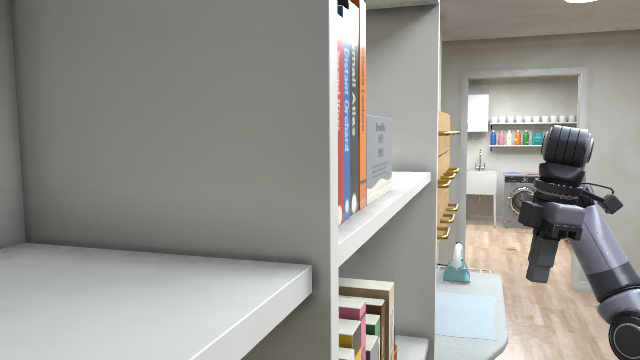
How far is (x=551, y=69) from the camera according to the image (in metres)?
4.692

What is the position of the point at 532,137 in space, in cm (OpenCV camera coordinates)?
(341.0, -68.2, 806.9)

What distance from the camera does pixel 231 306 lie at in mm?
238

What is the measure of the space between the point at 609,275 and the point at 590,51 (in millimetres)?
4376

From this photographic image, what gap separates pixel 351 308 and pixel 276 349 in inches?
8.70

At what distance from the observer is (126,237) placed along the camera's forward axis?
0.353 m

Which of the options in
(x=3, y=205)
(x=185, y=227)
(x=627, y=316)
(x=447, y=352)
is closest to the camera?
(x=185, y=227)

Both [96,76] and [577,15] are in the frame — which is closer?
[96,76]

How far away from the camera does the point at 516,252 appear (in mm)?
6355

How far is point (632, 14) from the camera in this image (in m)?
3.882

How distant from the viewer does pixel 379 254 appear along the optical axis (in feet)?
3.453

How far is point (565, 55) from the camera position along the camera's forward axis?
4.658 metres

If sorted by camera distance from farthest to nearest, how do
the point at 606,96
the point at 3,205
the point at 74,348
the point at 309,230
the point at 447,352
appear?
1. the point at 606,96
2. the point at 447,352
3. the point at 3,205
4. the point at 309,230
5. the point at 74,348

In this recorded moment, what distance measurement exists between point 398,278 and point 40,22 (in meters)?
0.838

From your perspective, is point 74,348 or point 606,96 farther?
point 606,96

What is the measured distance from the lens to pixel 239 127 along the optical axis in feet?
1.043

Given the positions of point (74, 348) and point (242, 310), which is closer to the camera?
point (74, 348)

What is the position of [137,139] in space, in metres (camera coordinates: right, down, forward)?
(-0.124, -0.028, 0.342)

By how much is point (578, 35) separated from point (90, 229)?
5130 mm

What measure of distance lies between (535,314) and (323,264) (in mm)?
4432

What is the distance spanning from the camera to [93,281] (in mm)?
280

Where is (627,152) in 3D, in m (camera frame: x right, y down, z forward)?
(2.798, -0.250, 4.575)

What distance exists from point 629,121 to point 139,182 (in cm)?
514.7
